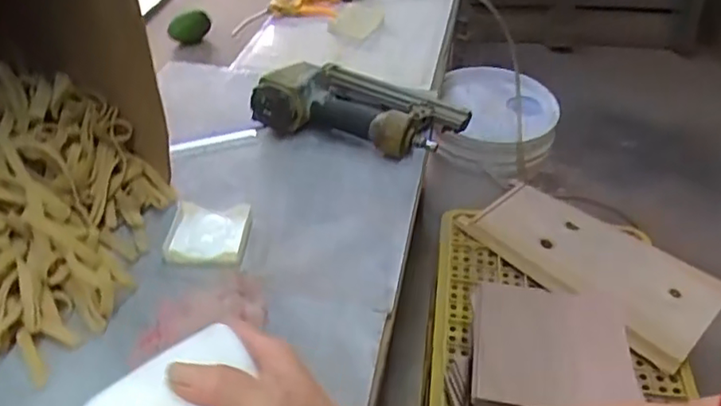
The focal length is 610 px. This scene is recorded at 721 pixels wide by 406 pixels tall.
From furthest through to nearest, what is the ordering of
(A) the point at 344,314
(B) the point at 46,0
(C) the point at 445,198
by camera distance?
(C) the point at 445,198 > (B) the point at 46,0 > (A) the point at 344,314

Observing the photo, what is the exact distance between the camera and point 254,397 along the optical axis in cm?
33.4

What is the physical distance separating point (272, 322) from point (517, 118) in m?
0.990

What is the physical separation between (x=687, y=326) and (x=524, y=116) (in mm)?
568

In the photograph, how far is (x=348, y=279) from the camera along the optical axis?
572 millimetres

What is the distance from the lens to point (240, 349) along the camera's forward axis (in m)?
0.358

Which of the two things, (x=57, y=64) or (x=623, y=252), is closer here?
(x=57, y=64)

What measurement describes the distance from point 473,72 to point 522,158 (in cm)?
24.7

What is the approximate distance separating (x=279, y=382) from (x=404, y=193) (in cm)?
34.2

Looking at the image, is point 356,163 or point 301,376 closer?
point 301,376

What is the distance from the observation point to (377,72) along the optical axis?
99.2cm

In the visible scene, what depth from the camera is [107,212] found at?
0.612 metres

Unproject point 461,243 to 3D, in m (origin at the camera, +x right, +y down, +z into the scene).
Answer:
(0.187, 0.076, 1.124)

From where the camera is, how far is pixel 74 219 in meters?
0.560

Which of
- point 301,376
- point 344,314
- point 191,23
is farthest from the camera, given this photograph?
point 191,23

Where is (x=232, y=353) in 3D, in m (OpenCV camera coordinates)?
(-0.074, 0.087, 0.352)

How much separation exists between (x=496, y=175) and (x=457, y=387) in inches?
22.40

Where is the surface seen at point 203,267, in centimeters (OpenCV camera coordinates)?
(-14.9, 6.2, 57.8)

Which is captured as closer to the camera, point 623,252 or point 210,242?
point 210,242

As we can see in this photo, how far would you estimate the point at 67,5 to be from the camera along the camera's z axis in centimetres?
58.4

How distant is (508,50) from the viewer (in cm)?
224.2

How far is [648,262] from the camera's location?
3.529 ft

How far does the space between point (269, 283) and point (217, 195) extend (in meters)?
0.159
